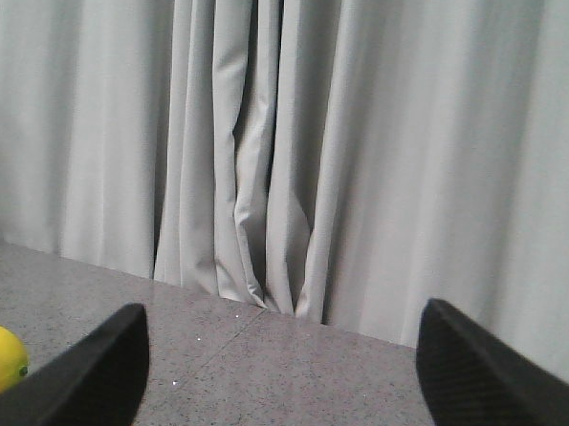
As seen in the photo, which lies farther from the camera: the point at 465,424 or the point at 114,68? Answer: the point at 114,68
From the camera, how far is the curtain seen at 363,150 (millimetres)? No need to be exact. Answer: about 644 millimetres
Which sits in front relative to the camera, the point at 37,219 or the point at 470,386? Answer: the point at 470,386
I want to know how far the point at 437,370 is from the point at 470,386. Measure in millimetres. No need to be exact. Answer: about 15 millimetres
